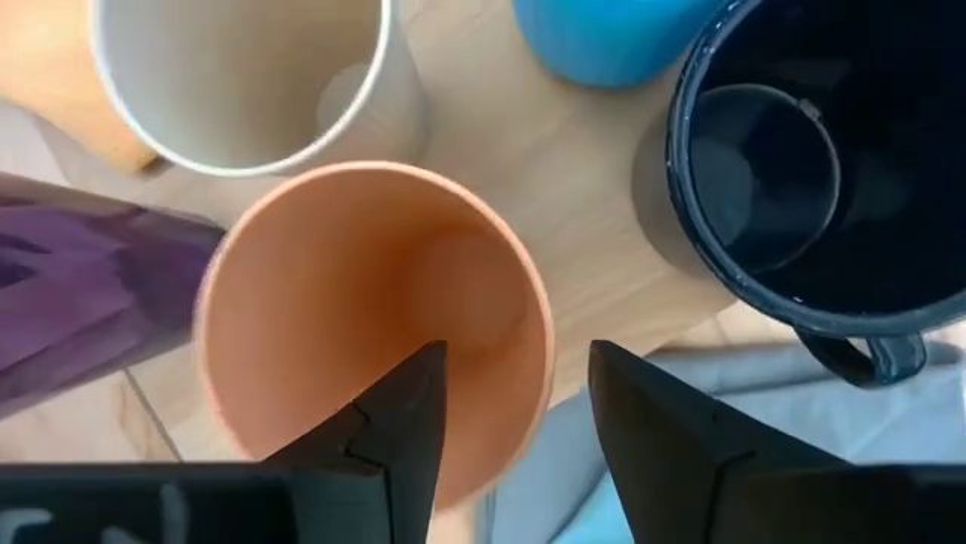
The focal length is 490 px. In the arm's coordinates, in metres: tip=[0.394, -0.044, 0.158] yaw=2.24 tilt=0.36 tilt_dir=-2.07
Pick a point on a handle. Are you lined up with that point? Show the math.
Handle: at (894, 361)
Spot straight below the gripper: (526, 358)
Gap right in the image ≈ 0.109 m
Gap up in the image ≈ -0.009 m
Image right, in the arm's axes = (cos(yaw), sin(yaw)) = (cos(2.24), sin(2.24)) = (-0.620, 0.784)
Image up, in the arm's axes = (-sin(yaw), cos(yaw)) = (-0.784, -0.620)
Move = gap right × image right + gap up × image up = 0.109 × (-0.620, 0.784) + (-0.009) × (-0.784, -0.620) = (-0.061, 0.091) m
New position = tip + move = (0.394, -0.044) + (-0.061, 0.091) = (0.333, 0.047) m
Distance to move = √((-0.061)² + 0.091²) = 0.110 m
Lined up (within 0.02 m)? 0.110 ≥ 0.02, so no
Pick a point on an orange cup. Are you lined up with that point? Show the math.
Orange cup: at (370, 265)
Spot straight below the gripper: (526, 358)
Gap right in the image ≈ -0.057 m
Gap up in the image ≈ 0.020 m
Image right, in the arm's axes = (cos(yaw), sin(yaw)) = (cos(2.24), sin(2.24)) = (-0.620, 0.784)
Image up, in the arm's axes = (-sin(yaw), cos(yaw)) = (-0.784, -0.620)
Move = gap right × image right + gap up × image up = -0.057 × (-0.620, 0.784) + 0.020 × (-0.784, -0.620) = (0.020, -0.057) m
New position = tip + move = (0.394, -0.044) + (0.020, -0.057) = (0.414, -0.101) m
Distance to move = √(0.020² + (-0.057)²) = 0.060 m
Lined up (within 0.02 m)? 0.060 ≥ 0.02, so no
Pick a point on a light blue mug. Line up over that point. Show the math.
Light blue mug: at (609, 43)
Spot straight below the gripper: (526, 358)
Gap right in the image ≈ 0.024 m
Gap up in the image ≈ 0.092 m
Image right, in the arm's axes = (cos(yaw), sin(yaw)) = (cos(2.24), sin(2.24)) = (-0.620, 0.784)
Image up, in the arm's axes = (-sin(yaw), cos(yaw)) = (-0.784, -0.620)
Move = gap right × image right + gap up × image up = 0.024 × (-0.620, 0.784) + 0.092 × (-0.784, -0.620) = (-0.087, -0.038) m
New position = tip + move = (0.394, -0.044) + (-0.087, -0.038) = (0.307, -0.082) m
Distance to move = √((-0.087)² + (-0.038)²) = 0.095 m
Lined up before the move (within 0.02 m)? 0.095 ≥ 0.02, so no
